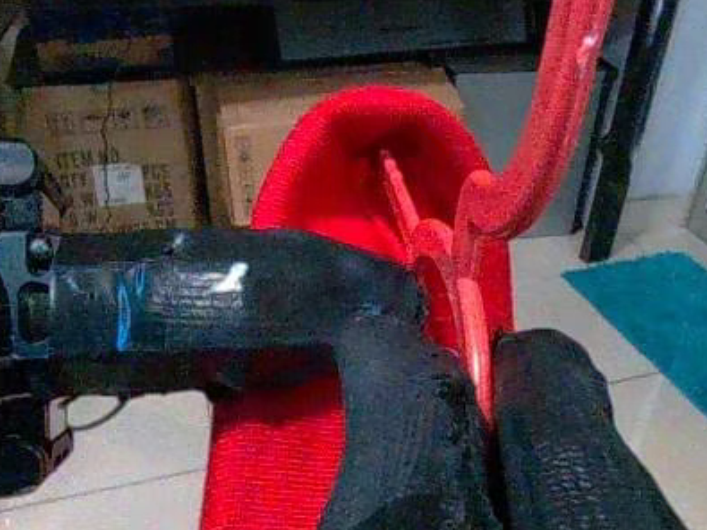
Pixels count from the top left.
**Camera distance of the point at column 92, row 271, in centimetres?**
12.1 centimetres

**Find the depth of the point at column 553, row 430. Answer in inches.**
2.6 inches

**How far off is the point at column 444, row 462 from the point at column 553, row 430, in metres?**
0.012 metres

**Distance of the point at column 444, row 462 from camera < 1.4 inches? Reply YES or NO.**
NO

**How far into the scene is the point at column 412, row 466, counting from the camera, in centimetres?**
6.3 centimetres

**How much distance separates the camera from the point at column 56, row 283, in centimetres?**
12.0 centimetres

